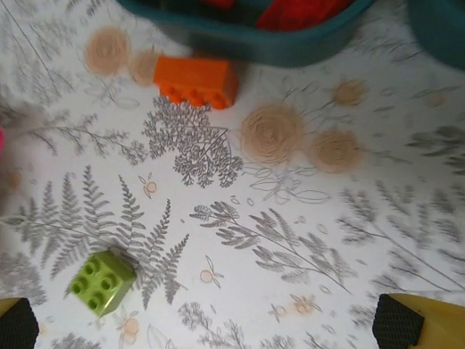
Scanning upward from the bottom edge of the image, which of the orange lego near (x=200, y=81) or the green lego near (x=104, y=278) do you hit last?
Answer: the orange lego
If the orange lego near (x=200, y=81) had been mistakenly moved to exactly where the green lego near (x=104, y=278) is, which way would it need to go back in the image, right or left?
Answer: right
